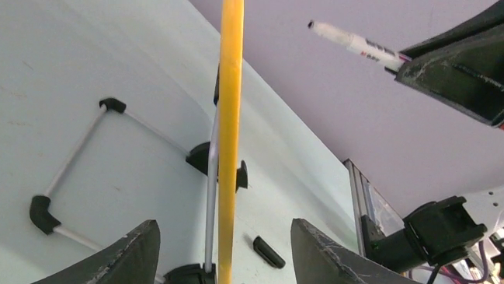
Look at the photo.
Q1. Reading the scene right to left like a line of text, which comes first, the marker near (359, 44) or the yellow strip near (229, 104)?
(A) the yellow strip
(B) the marker
A1. (B) the marker

Q2. Cutting a taut straight cable from the camera to each object, which object, the yellow strip near (229, 104) or the marker near (359, 44), gets the shorter cable?
(A) the yellow strip
(B) the marker
A2. (A) the yellow strip

Q3. Sorting the image centre and the marker near (359, 44) by x descending, which comes first, the object or the centre?
(A) the object
(B) the centre
A3. (A) the object

Q4. If you slide a sheet of paper down over the printed photo from its top edge, which of the yellow strip near (229, 104) or the marker near (359, 44) gets hidden first?
(A) the yellow strip
(B) the marker
A4. (B) the marker

Q5. In top-left-origin pixel coordinates, is the y of the yellow strip near (229, 104) minus the y of the marker near (359, 44) positive or negative?
(A) positive
(B) negative
A5. (A) positive

